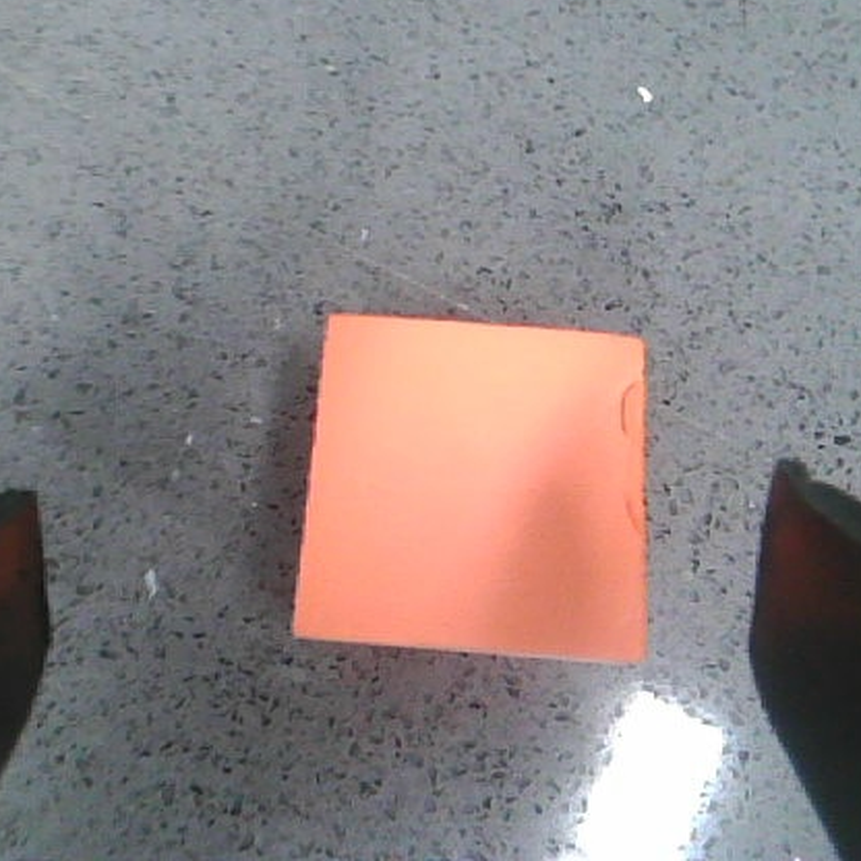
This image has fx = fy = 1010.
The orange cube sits seven inches from the camera.
